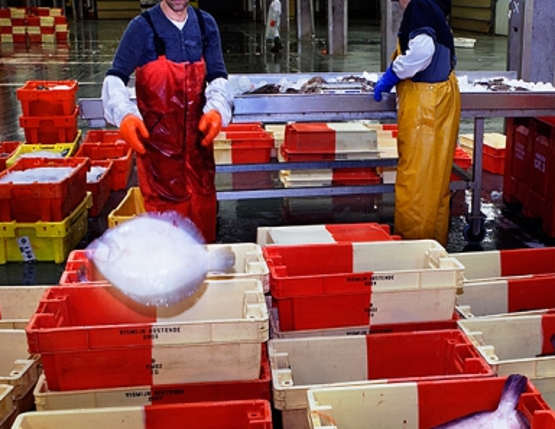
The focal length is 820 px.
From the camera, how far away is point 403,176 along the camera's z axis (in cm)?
549

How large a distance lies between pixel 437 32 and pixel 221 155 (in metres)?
2.67

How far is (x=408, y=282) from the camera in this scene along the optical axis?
3.79 m

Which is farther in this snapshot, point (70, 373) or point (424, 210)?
point (424, 210)

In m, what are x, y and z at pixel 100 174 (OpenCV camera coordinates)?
(-1.52, -0.34, 7.21)

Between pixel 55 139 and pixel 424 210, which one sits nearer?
pixel 424 210

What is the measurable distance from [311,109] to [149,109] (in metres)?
1.73

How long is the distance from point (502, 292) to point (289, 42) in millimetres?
21193

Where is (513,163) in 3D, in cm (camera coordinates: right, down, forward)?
(203, -43, 696)

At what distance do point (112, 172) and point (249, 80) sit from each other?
2.07 metres

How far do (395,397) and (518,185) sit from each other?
4.19 meters

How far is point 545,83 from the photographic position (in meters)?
6.74

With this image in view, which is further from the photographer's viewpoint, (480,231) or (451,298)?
(480,231)

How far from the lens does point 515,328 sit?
388 centimetres

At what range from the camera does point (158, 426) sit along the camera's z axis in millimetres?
3064

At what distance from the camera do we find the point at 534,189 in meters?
6.49

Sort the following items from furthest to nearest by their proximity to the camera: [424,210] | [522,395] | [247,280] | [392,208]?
1. [392,208]
2. [424,210]
3. [247,280]
4. [522,395]

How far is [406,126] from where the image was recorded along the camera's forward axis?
17.7 feet

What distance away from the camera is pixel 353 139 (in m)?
6.99

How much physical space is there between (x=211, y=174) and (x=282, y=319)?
110cm

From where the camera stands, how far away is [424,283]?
3.80 metres

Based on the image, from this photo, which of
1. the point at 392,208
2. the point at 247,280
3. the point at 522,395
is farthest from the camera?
the point at 392,208

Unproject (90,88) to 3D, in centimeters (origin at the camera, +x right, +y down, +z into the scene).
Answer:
(-321, -215, 1455)
